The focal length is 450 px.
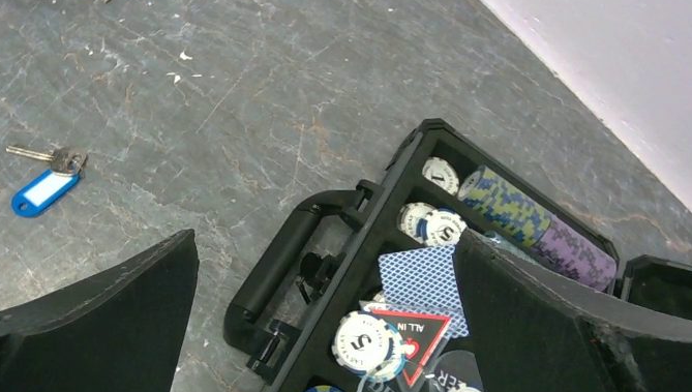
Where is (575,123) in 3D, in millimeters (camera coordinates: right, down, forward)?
(261, -83, 515)

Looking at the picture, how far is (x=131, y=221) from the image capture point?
0.325 metres

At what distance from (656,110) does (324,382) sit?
47.7 centimetres

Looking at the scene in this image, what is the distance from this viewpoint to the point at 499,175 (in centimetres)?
38.2

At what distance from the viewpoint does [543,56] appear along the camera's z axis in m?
0.546

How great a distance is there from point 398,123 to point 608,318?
1.208 ft

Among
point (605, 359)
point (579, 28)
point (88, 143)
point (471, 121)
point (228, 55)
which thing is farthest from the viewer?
point (579, 28)

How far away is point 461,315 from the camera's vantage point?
307 millimetres

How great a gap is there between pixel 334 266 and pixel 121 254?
0.154 metres

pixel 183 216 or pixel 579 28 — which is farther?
pixel 579 28

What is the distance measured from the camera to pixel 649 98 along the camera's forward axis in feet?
1.660

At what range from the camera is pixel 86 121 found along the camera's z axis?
1.121 ft

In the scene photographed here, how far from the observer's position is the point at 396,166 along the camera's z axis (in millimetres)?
348

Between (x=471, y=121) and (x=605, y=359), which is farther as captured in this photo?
(x=471, y=121)

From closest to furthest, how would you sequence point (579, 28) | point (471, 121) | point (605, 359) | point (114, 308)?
point (605, 359), point (114, 308), point (471, 121), point (579, 28)

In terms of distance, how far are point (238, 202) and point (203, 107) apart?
91 millimetres

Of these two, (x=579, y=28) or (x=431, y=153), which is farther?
(x=579, y=28)

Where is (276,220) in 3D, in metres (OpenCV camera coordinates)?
(-0.056, 0.020, 0.361)

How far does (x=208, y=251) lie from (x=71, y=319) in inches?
10.44

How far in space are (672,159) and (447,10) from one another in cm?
31.2

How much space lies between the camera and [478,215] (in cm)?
35.5

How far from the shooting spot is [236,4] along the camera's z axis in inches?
16.88

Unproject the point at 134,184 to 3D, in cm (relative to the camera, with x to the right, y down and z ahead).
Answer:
(-16.2, -0.9, 33.5)
